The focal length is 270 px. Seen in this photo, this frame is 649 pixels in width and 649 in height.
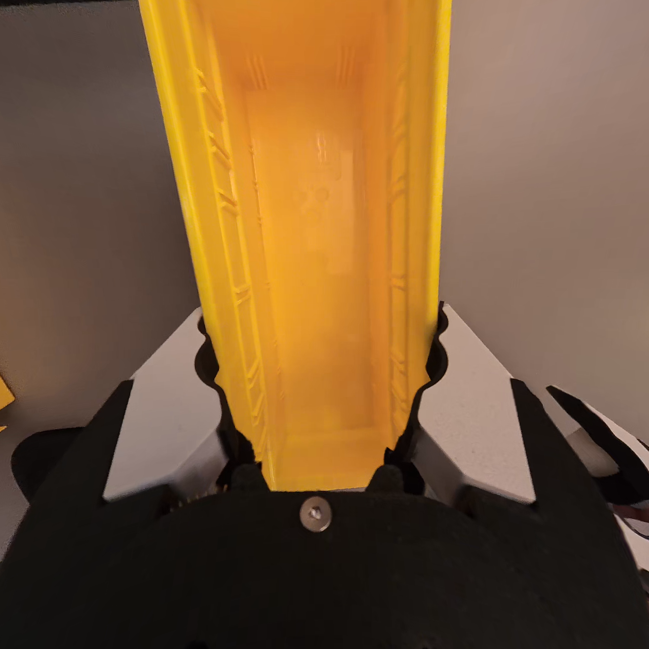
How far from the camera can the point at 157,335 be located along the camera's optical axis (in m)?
0.287

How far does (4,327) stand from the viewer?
0.277m

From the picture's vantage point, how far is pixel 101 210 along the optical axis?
247mm

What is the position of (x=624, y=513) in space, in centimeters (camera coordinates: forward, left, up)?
(21.7, -23.9, -15.0)

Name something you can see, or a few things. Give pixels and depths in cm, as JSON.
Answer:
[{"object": "top bin", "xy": [316, 245], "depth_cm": 19.8}]

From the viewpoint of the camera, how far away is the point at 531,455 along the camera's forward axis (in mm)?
63

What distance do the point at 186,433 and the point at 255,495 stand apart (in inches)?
1.07

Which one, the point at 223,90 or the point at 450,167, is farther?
the point at 450,167

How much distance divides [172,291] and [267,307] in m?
0.138

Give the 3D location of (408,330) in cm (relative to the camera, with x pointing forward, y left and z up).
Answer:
(14.0, -4.3, -0.3)

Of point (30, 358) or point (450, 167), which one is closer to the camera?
point (450, 167)

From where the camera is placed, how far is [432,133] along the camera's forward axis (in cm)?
10.3

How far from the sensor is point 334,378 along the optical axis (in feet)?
0.742

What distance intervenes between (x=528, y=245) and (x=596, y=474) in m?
0.211

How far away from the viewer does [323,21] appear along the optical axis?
0.139 m

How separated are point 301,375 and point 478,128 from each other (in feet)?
0.873

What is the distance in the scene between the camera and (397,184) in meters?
0.137
